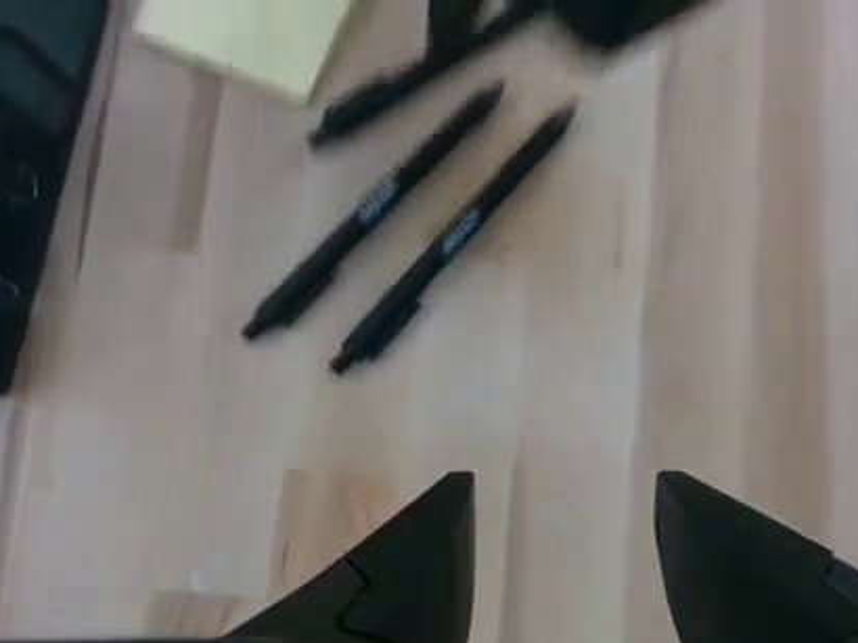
the pens at <444, 250> horizontal offset from tool tip:
3.5 cm to the left
up/down move to align with the pens at <444, 250> (tool frame):
1.4 cm up
the pens at <444, 250> distance along gripper axis:
16.8 cm
